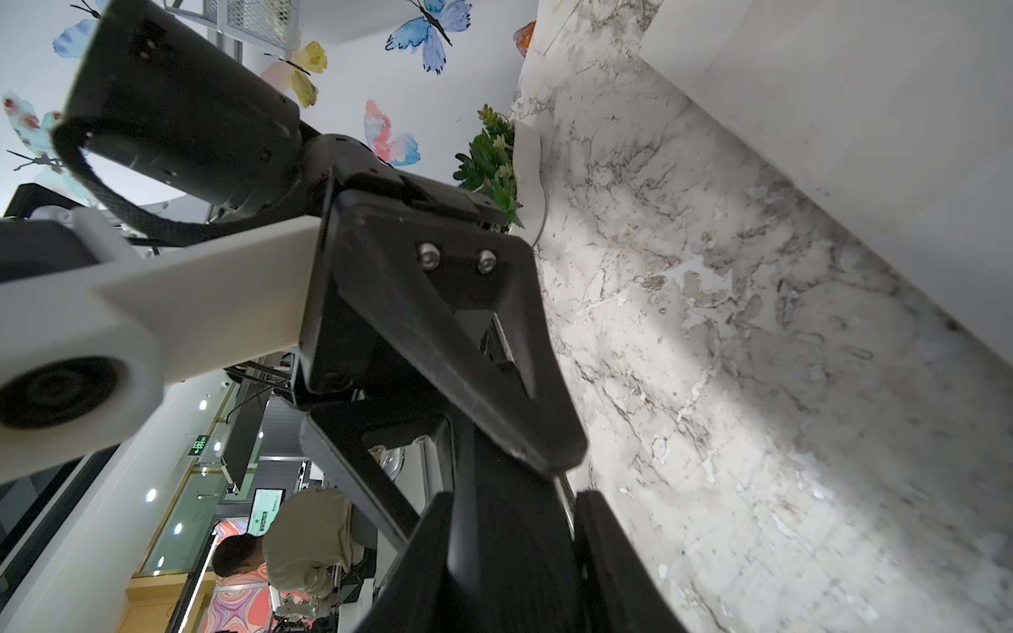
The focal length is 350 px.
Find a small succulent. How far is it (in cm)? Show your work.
Pixel: (483, 172)
Edges: (458, 169), (512, 164)
Apparent size = √((512 − 458)² + (169 − 164)²) = 54 px
True size ≈ 6.1 cm
Distance = focal length × true size ÷ apparent size = 350 × 6.1 ÷ 54 = 39.5 cm
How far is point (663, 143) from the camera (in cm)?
23.7
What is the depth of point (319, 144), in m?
0.155
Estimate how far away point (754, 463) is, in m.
0.155
